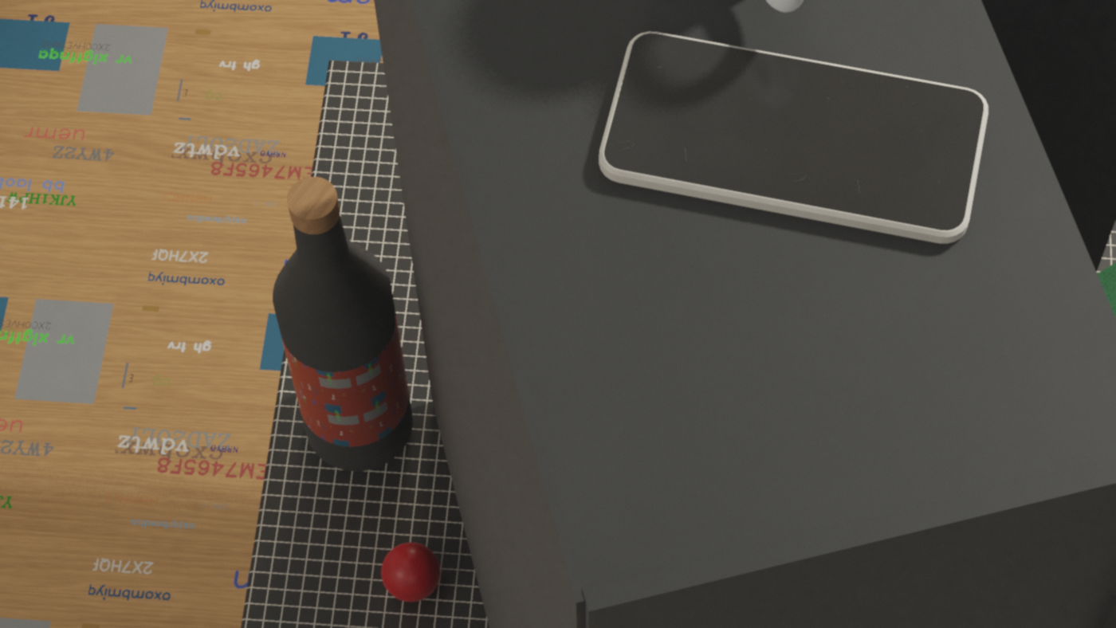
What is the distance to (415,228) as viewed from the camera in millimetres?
1338

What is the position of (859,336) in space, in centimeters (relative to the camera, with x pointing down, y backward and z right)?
(0.9, -88.7, 11.5)

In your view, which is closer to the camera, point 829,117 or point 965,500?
point 965,500

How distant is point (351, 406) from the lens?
1540mm

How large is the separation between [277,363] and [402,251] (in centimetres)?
67.4

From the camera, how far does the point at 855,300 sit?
0.90 metres

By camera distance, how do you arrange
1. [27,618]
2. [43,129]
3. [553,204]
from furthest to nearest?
[43,129] → [27,618] → [553,204]

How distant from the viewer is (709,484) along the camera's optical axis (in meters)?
0.86

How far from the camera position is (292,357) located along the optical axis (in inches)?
59.29

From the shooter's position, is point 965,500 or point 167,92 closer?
point 965,500

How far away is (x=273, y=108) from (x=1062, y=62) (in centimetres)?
134.7

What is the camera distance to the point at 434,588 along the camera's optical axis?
1563 millimetres

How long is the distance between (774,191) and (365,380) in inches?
25.48

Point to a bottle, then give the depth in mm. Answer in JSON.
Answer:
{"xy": [341, 337], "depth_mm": 1461}

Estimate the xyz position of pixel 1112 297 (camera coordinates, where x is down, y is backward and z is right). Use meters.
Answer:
(-0.012, -1.641, 0.391)

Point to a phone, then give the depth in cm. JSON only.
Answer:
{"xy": [795, 136], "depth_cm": 92.2}

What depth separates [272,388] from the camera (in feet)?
7.69

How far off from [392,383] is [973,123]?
694mm

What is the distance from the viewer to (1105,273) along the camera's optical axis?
1651 millimetres
